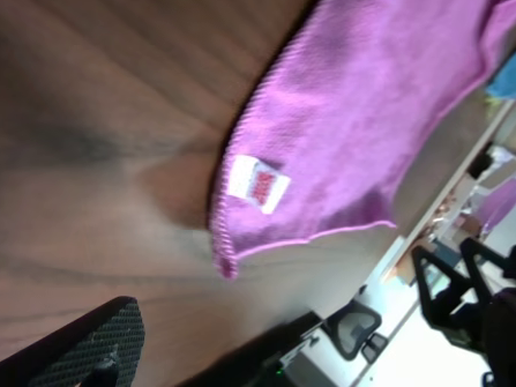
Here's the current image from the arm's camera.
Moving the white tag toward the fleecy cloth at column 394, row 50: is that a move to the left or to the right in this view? right
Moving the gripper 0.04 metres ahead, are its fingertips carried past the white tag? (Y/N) N
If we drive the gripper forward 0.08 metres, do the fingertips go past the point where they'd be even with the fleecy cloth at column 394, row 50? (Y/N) N
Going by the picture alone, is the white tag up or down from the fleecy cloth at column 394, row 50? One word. down
